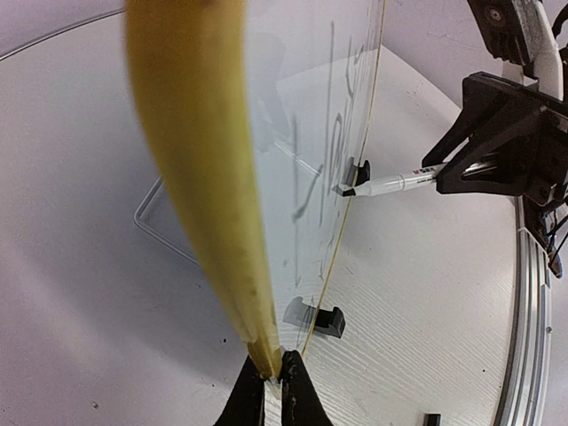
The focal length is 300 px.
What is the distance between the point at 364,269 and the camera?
0.257 m

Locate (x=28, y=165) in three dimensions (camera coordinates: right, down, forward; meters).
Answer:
(-0.211, -0.036, 0.196)

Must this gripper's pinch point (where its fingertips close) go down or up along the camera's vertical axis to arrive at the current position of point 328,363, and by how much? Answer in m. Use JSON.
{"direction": "down", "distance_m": 0.064}

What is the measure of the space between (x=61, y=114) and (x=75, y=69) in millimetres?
78

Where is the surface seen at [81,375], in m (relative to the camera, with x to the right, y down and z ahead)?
(-0.123, 0.106, 0.142)

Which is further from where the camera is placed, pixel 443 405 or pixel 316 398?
pixel 443 405

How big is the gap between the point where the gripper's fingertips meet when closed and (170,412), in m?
0.117

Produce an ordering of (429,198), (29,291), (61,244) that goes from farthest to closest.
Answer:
(429,198)
(61,244)
(29,291)

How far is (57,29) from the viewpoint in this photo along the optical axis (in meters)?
0.312

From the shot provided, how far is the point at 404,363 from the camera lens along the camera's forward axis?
0.723 ft

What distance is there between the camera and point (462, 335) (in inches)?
10.08

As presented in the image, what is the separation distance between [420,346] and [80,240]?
295mm

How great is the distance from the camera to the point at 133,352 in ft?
0.537

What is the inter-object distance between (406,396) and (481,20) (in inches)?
11.05

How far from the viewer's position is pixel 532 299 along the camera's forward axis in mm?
315

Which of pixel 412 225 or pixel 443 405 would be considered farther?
pixel 412 225

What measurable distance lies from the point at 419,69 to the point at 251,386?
2.410ft

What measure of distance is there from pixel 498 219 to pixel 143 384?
1.676 ft

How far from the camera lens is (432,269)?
28.7 centimetres

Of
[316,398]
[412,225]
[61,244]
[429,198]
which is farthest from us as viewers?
[429,198]

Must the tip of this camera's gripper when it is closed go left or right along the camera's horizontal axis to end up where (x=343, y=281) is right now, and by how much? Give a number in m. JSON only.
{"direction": "right", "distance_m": 0.055}

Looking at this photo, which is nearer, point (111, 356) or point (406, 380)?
point (111, 356)

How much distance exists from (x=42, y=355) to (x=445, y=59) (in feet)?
2.634

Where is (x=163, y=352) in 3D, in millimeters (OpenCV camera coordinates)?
(-73, 94, 171)

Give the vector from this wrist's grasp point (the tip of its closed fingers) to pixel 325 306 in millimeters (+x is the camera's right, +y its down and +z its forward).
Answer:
(38, 26, 133)

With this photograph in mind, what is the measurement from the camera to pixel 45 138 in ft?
0.702

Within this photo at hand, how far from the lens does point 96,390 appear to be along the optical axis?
0.141 m
